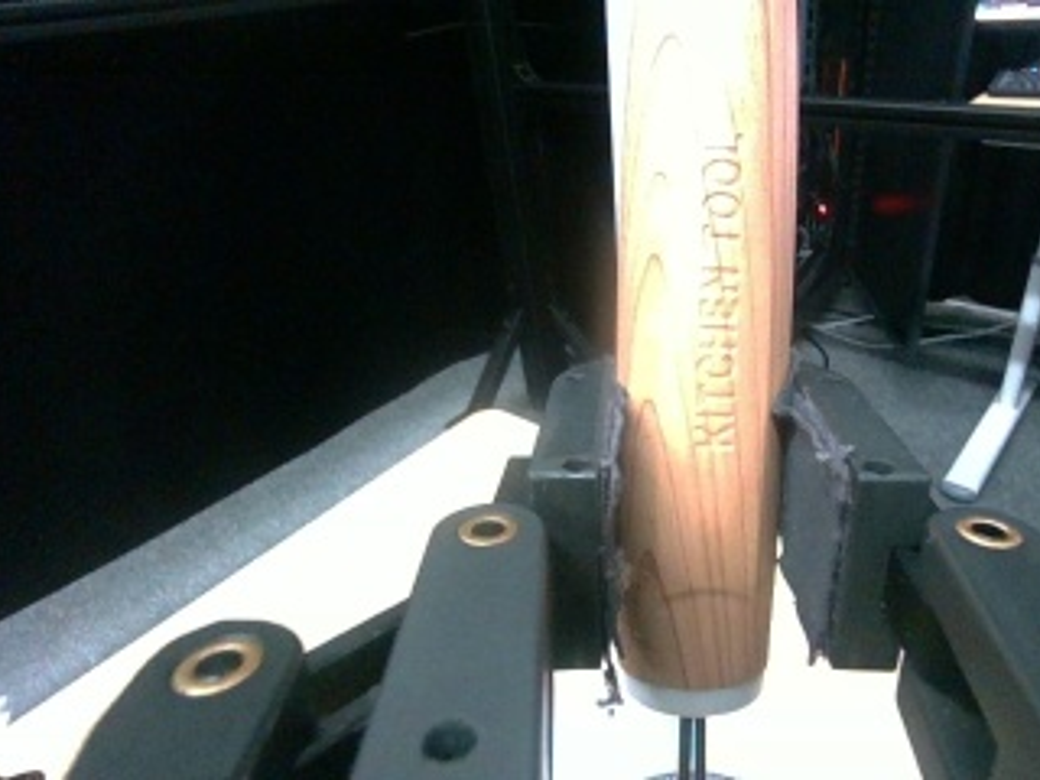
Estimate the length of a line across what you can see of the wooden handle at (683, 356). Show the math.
Actual span ≈ 2.4 cm
Endpoints: (618, 358), (787, 355)
Apparent span = √((787 - 618)² + (358 - 355)²) = 169 px
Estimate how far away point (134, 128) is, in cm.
108.2
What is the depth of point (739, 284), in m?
0.093
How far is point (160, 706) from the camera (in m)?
0.053
